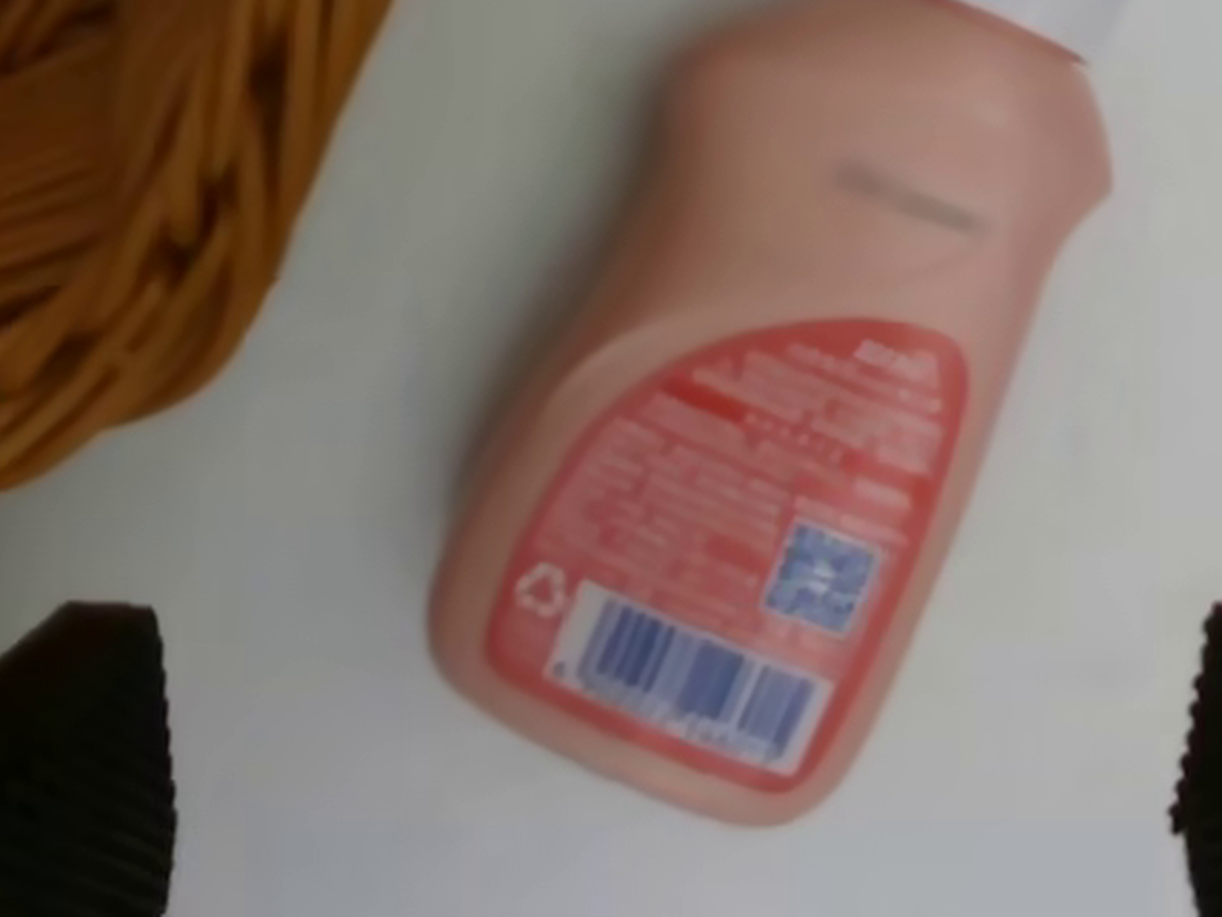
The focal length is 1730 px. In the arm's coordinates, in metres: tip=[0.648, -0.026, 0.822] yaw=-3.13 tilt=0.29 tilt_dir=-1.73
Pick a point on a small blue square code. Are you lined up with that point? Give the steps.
Small blue square code: at (817, 564)
Spot straight below the gripper: (629, 465)
Gap right in the picture ≈ 0.019 m
Gap up in the picture ≈ -0.011 m
Picture right, in the arm's axes = (cos(yaw), sin(yaw)) = (cos(-3.13), sin(-3.13)) = (-1.000, -0.012)
Picture up, in the arm's axes = (-sin(yaw), cos(yaw)) = (0.012, -1.000)
Move = gap right · picture right + gap up · picture up = 0.019 · (-1.000, -0.012) + (-0.011) · (0.012, -1.000) = (-0.019, 0.011) m
Goal = tip + move = (0.648, -0.026) + (-0.019, 0.011) = (0.629, -0.015) m
Distance to move = √((-0.019)² + 0.011²) = 0.022 m
Lined up (within 0.02 m)? 0.022 ≥ 0.02, so no
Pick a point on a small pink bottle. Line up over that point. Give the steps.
Small pink bottle: at (798, 407)
Spot straight below the gripper: (629, 465)
Gap right in the picture ≈ 0.017 m
Gap up in the picture ≈ 0.006 m
Picture right, in the arm's axes = (cos(yaw), sin(yaw)) = (cos(-3.13), sin(-3.13)) = (-1.000, -0.012)
Picture up, in the arm's axes = (-sin(yaw), cos(yaw)) = (0.012, -1.000)
Move = gap right · picture right + gap up · picture up = 0.017 · (-1.000, -0.012) + 0.006 · (0.012, -1.000) = (-0.017, -0.006) m
Goal = tip + move = (0.648, -0.026) + (-0.017, -0.006) = (0.631, -0.032) m
Distance to move = √((-0.017)² + (-0.006)²) = 0.018 m
Lined up to begin with (within 0.02 m)? 0.018 < 0.02, so yes
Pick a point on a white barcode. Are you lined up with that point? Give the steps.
White barcode: at (695, 669)
Spot straight below the gripper: (629, 465)
Gap right in the picture ≈ 0.007 m
Gap up in the picture ≈ -0.022 m
Picture right, in the arm's axes = (cos(yaw), sin(yaw)) = (cos(-3.13), sin(-3.13)) = (-1.000, -0.012)
Picture up, in the arm's axes = (-sin(yaw), cos(yaw)) = (0.012, -1.000)
Move = gap right · picture right + gap up · picture up = 0.007 · (-1.000, -0.012) + (-0.022) · (0.012, -1.000) = (-0.007, 0.022) m
Goal = tip + move = (0.648, -0.026) + (-0.007, 0.022) = (0.641, -0.004) m
Distance to move = √((-0.007)² + 0.022²) = 0.023 m
Lined up (within 0.02 m)? 0.023 ≥ 0.02, so no
